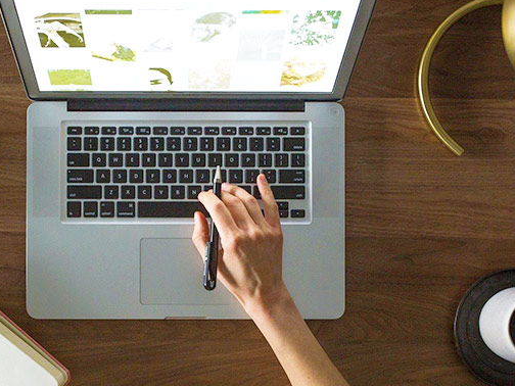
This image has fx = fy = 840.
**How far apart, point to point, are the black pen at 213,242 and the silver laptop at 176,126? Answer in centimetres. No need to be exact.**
15 centimetres or so.

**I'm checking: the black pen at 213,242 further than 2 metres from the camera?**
No

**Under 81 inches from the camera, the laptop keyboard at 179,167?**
Yes

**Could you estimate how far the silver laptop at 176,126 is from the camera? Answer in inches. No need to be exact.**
Depth: 37 inches.

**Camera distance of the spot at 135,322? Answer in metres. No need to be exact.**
Around 0.96 metres.

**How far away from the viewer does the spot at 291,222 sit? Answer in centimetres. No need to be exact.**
That's 95 centimetres.

